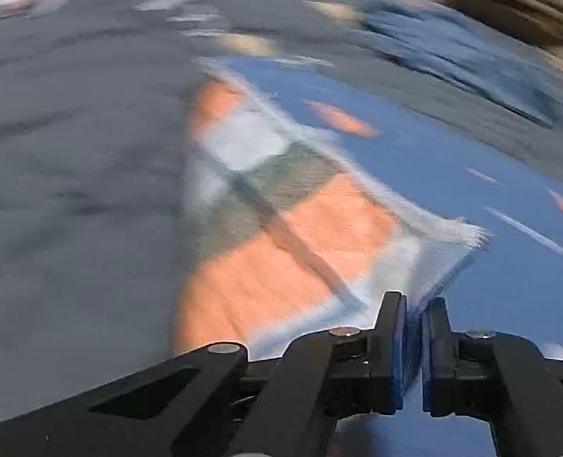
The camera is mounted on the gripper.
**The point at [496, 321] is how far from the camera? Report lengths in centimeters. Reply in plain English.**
Maybe 28.5 cm.

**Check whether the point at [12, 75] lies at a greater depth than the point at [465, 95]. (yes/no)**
no

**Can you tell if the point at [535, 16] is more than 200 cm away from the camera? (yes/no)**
no

